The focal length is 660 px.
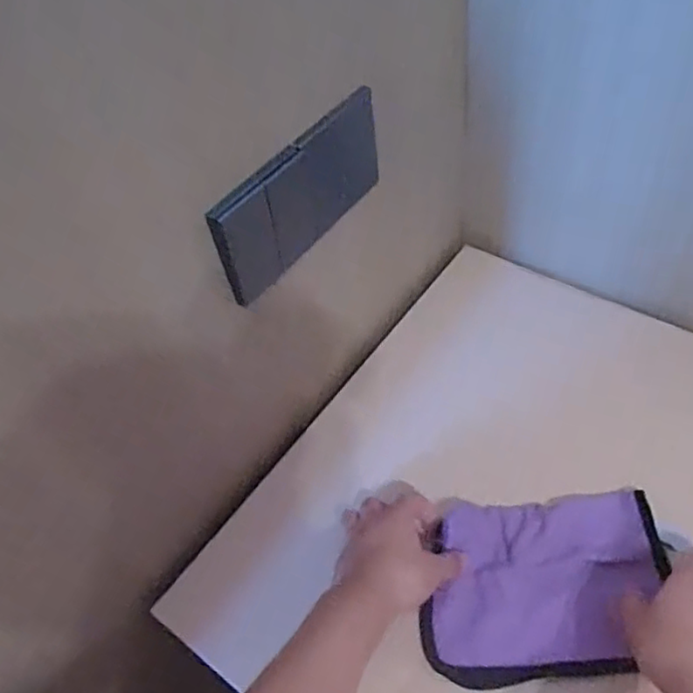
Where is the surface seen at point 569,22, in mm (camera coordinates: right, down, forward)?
(193, -281, 570)

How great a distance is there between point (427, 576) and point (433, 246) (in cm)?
36.1

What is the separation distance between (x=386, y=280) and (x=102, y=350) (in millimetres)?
319

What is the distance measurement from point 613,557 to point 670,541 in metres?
0.053

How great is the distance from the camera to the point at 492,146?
0.655 meters

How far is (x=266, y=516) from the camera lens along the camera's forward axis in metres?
0.582

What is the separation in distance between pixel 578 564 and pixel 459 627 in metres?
0.107

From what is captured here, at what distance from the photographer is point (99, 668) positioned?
1.682 feet

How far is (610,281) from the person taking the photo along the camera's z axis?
707mm

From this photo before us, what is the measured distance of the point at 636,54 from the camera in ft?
1.890

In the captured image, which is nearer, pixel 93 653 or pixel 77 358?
pixel 77 358

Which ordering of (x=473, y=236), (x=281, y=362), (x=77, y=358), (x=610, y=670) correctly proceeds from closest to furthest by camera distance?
(x=77, y=358) → (x=610, y=670) → (x=281, y=362) → (x=473, y=236)

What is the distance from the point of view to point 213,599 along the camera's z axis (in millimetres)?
541

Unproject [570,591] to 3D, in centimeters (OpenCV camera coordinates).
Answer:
(17.2, 18.8, 50.2)

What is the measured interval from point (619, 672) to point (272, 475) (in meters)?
0.317

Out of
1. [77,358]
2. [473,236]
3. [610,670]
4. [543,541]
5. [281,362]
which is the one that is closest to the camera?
[77,358]

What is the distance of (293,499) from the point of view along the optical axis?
0.591 m

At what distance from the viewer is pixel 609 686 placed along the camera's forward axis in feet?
1.514

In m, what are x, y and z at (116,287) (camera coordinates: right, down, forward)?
(-0.144, -0.037, 0.411)

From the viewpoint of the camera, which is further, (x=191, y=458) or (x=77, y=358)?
(x=191, y=458)

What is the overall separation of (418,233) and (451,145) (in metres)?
0.091

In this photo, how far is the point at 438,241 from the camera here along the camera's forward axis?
69.8 centimetres

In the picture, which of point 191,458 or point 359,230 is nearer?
point 191,458
